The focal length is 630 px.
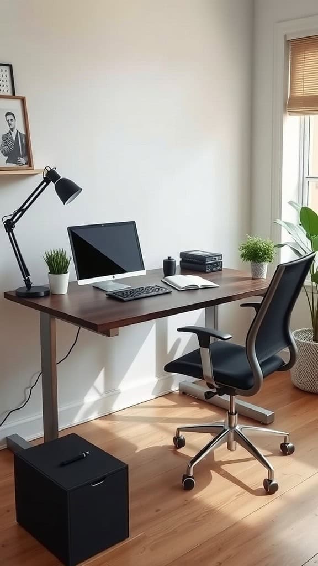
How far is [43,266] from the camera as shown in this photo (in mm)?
3174

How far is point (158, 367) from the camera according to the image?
3.80m

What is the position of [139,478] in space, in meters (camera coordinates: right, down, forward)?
(-0.09, 0.87, 2.81)

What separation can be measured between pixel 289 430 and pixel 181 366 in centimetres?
85

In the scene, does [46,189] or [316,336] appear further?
[316,336]

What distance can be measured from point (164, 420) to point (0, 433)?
2.83ft

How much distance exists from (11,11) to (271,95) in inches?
71.5

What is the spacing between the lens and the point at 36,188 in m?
3.00

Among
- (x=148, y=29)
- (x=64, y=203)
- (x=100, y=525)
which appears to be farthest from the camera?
(x=148, y=29)

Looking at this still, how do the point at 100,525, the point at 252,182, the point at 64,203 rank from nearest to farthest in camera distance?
the point at 100,525
the point at 64,203
the point at 252,182

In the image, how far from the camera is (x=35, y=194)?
10.1 ft

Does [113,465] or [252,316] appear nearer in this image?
[113,465]

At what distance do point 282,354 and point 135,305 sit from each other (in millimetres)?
1870

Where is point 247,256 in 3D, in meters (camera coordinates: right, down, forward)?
(0.47, -0.14, 3.40)

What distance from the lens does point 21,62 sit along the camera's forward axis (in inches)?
115

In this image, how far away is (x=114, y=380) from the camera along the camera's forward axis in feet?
11.7

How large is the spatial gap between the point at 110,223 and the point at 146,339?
0.79 metres

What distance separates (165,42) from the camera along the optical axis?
3533 mm

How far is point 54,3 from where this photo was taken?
301 centimetres

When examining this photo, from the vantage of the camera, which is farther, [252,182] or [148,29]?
[252,182]

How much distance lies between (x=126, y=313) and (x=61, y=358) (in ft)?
2.77

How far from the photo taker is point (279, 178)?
13.4ft

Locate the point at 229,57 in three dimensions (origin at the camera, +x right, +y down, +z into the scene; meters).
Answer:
(0.44, -1.40, 3.92)
